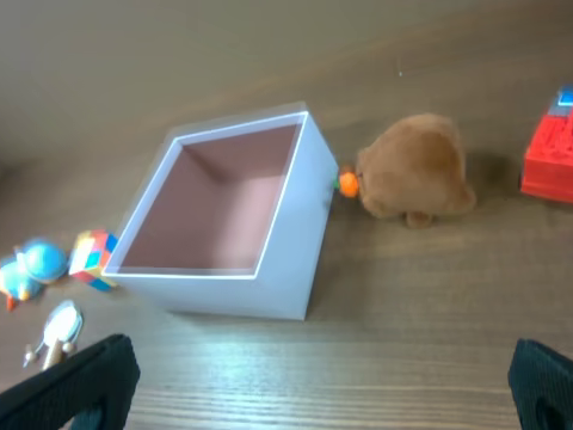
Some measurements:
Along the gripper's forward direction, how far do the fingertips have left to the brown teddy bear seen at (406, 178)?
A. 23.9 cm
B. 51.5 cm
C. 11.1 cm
A.

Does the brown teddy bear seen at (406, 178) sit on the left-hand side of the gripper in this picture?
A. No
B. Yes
A.

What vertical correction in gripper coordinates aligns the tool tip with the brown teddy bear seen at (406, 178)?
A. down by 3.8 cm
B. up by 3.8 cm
A.

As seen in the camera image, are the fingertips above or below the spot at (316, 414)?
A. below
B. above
B.

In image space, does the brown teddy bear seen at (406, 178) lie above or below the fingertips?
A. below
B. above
B.

